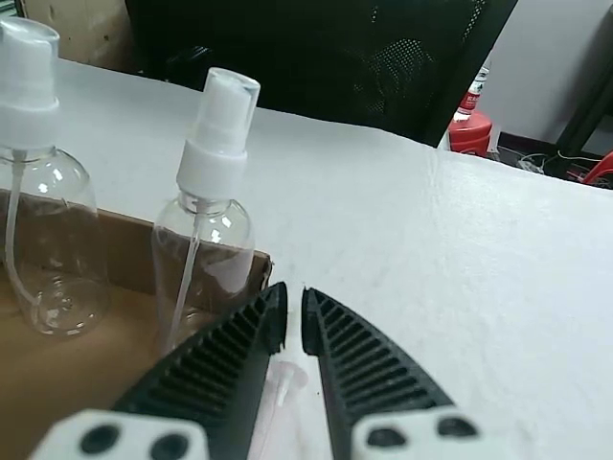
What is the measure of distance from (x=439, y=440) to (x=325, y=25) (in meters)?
0.495

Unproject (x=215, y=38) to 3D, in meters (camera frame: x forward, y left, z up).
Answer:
(0.534, 0.124, 0.236)

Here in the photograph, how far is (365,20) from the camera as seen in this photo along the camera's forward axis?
18.71 inches

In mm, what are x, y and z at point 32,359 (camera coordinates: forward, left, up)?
(208, 136, -62)

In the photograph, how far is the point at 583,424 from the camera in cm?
24.1

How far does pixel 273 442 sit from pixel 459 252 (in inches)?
7.81

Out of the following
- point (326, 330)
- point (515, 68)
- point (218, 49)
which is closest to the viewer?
point (326, 330)

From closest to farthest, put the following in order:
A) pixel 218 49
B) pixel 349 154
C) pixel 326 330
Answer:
1. pixel 326 330
2. pixel 349 154
3. pixel 218 49

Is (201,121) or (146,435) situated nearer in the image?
(146,435)

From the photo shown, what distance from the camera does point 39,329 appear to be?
21.7 cm

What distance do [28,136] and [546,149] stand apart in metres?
2.203

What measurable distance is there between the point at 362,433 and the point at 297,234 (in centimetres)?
24.3

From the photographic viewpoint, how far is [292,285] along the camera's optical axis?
27.7cm

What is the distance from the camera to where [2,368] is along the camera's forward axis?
202 mm

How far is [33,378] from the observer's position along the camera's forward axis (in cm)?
20.2

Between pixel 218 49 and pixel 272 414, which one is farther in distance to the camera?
pixel 218 49

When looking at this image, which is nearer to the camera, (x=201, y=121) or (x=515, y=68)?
(x=201, y=121)

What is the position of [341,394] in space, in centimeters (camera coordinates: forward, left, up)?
(8.9, -0.5, -3.4)

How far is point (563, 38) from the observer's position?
1.698m

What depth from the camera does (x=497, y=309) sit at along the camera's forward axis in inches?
11.59

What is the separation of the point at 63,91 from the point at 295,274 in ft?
0.966

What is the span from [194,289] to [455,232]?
0.241 meters

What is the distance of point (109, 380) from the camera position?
0.683ft
